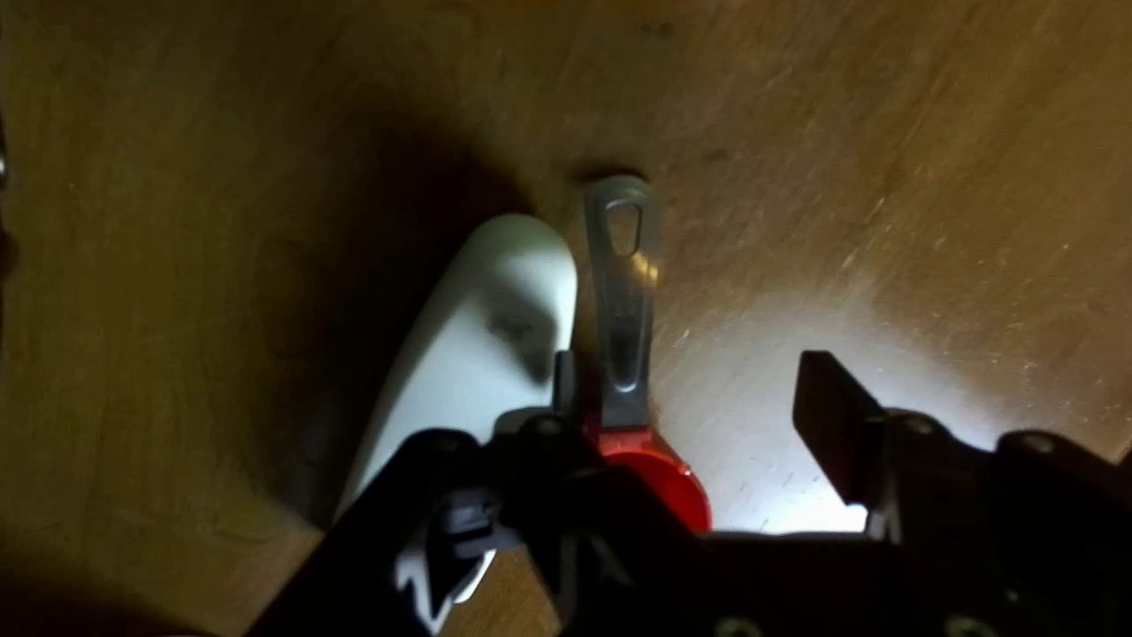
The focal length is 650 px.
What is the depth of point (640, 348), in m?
0.170
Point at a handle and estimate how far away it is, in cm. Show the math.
Position in the image: (626, 272)
Endpoints: (619, 175), (634, 427)
Size in the image = sqrt((634 - 619)**2 + (427 - 175)**2) = 252 px
Real size ~ 6.6 cm
Depth = focal length * real size / size in the image = 650 * 6.6 / 252 = 17.0 cm
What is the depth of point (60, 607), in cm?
21.5
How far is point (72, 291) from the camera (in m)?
0.164
